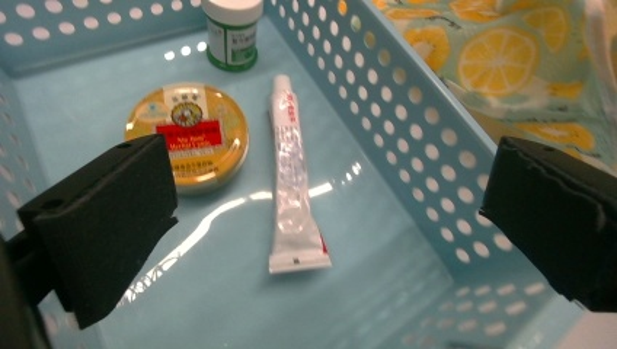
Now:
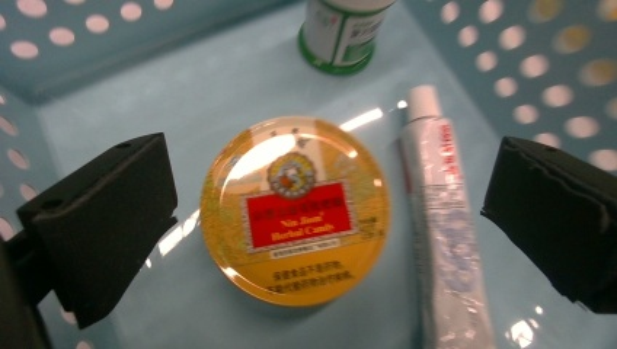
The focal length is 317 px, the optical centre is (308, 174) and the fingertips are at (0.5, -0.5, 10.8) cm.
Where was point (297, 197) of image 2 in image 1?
[189, 126]
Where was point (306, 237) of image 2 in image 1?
[192, 147]
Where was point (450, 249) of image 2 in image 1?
[288, 163]
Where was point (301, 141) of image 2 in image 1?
[195, 96]
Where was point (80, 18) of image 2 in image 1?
[56, 22]
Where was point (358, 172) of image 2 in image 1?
[229, 114]
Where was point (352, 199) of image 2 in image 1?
[224, 129]
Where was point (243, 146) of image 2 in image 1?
[157, 96]
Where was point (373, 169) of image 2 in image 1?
[238, 113]
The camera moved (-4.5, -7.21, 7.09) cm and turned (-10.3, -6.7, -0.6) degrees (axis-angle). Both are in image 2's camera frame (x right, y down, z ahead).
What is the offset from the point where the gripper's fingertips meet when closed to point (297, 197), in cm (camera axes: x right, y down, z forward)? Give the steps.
Same point in image 1: (189, 126)
Lens distortion: small
With the camera's turn undone = (189, 126) rotated by (10.3, 6.7, 0.6) degrees = (226, 67)
Parallax in y = 67 - 197 = -130 px
Pixels from centre = 67 - 174 = -107 px
Depth = (focal length * move down - pixels from centre * move ahead) / parallax = (317 * (-7.21) - (-107) * 7.09) / (-130) = (-2285.57 - (-758.63)) / (-130) = -1526.94 / (-130) = 11.7 cm
Right of the camera = (x - centre x) * depth / focal length = (297 - 308) * 11.7 / 317 = -0.4 cm
Down from the camera = (y - centre y) * depth / focal length = (197 - 174) * 11.7 / 317 = 0.8 cm
From the fingertips = (right, down, depth) - fingertips = (-0.4, 0.8, 11.7) - (0.5, -0.5, 10.8) = (-0.9, 1.3, 0.9) cm
Between the fingers? maybe
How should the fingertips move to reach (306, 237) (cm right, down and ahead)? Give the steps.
Same point in image 1: (192, 147)
Lens distortion: small
With the camera's turn undone = (192, 147) rotated by (10.3, 6.7, 0.6) degrees = (230, 89)
Parallax in y = 89 - 237 = -148 px
Pixels from centre = 89 - 174 = -85 px
Depth = (focal length * move down - pixels from centre * move ahead) / parallax = (317 * (-7.21) - (-85) * 7.09) / (-148) = (-2285.57 - (-602.65)) / (-148) = -1682.92 / (-148) = 11.4 cm
Right of the camera = (x - centre x) * depth / focal length = (306 - 308) * 11.4 / 317 = -0.1 cm
Down from the camera = (y - centre y) * depth / focal length = (237 - 174) * 11.4 / 317 = 2.3 cm
From the fingertips = (right, down, depth) - fingertips = (-0.1, 2.3, 11.4) - (0.5, -0.5, 10.8) = (-0.6, 2.8, 0.6) cm
Between the fingers? no
